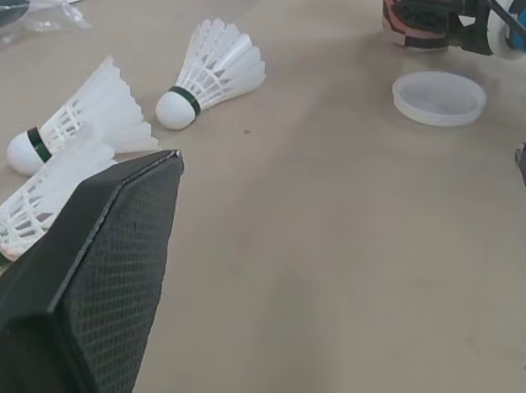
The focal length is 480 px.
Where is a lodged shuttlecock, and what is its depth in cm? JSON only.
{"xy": [104, 103], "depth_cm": 29.7}
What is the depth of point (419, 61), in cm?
44.4
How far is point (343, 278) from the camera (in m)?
0.220
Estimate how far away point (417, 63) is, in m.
0.441
